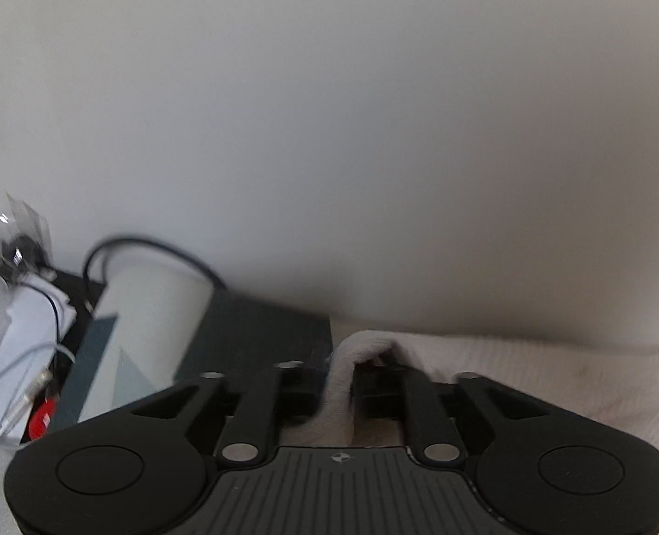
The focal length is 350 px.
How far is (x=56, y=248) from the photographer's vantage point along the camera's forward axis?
0.913 feet

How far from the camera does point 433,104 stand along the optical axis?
151 millimetres

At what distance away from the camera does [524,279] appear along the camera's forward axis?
206 mm

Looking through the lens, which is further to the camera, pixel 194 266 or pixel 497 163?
pixel 194 266

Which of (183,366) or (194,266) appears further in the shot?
(194,266)

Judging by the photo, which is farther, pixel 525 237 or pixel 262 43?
pixel 525 237

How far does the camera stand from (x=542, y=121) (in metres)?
0.140

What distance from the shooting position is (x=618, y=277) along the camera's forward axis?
0.185m

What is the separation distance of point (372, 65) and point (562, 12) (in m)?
0.102

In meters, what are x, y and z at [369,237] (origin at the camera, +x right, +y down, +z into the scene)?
(0.024, -0.018, 0.211)

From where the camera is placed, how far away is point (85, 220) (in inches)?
9.84

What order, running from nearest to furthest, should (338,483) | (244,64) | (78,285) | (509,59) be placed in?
1. (338,483)
2. (509,59)
3. (244,64)
4. (78,285)

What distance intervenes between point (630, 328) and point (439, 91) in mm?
256

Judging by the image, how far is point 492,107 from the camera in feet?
0.472

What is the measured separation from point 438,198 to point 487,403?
0.437ft

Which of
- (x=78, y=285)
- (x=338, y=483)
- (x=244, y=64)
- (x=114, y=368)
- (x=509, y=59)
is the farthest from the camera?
(x=78, y=285)

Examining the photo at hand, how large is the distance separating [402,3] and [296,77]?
65mm

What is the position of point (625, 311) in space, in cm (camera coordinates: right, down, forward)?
(23.8, 3.6, 20.1)

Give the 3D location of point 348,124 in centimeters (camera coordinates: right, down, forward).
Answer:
(1.0, -7.3, 16.7)

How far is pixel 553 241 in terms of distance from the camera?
183mm

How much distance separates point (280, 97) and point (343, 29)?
4.9 cm

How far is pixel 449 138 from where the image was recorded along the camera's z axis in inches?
6.32
